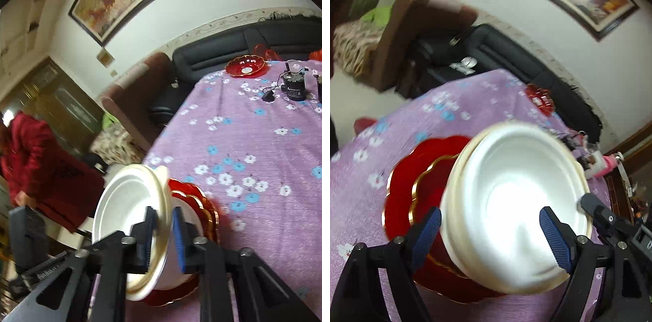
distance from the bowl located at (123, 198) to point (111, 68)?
~2.542 meters
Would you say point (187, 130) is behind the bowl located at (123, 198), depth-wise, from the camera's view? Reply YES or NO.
YES
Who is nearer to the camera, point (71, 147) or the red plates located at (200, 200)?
the red plates located at (200, 200)
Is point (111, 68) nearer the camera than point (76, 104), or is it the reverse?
point (111, 68)
